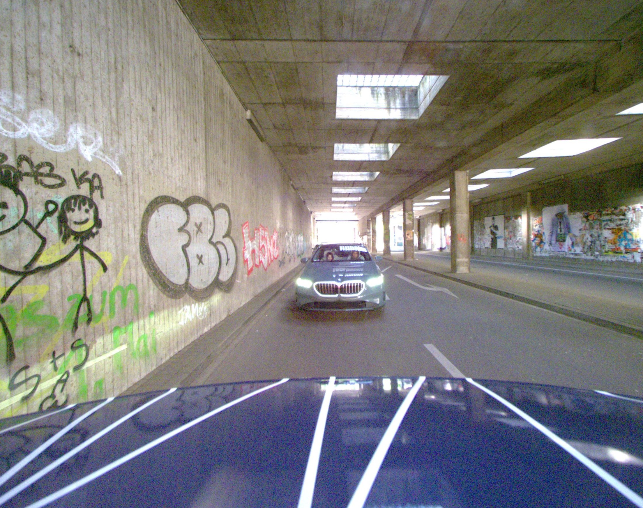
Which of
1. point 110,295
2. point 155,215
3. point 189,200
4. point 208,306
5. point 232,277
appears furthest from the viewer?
point 232,277

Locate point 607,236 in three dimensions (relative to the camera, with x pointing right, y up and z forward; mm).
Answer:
(13809, 859, 12172)

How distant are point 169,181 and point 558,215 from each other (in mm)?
19539

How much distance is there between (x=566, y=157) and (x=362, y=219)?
29.5 metres

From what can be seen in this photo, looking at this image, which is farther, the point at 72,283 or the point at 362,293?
the point at 362,293

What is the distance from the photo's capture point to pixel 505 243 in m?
19.7

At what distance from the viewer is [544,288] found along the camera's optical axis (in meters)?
7.88

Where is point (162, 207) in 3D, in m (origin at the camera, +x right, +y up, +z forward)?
(-2.02, 0.60, 3.46)

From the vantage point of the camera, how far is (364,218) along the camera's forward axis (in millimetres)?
37802

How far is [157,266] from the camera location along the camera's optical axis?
3354mm

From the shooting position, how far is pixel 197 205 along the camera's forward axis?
4.36 metres

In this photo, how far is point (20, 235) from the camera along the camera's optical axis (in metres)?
1.91

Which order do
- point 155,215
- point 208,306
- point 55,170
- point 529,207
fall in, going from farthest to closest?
1. point 529,207
2. point 208,306
3. point 155,215
4. point 55,170

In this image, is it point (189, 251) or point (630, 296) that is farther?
point (630, 296)

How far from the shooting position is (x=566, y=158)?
10.5 meters

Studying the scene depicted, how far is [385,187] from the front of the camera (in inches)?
622

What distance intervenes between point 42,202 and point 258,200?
605 cm

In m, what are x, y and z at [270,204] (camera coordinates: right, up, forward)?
(-1.82, 1.78, 9.54)

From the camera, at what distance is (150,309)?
3.23m

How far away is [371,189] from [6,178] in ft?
52.5

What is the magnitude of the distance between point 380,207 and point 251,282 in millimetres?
20691

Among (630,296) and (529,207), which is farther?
(529,207)

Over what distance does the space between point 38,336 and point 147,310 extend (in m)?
1.15
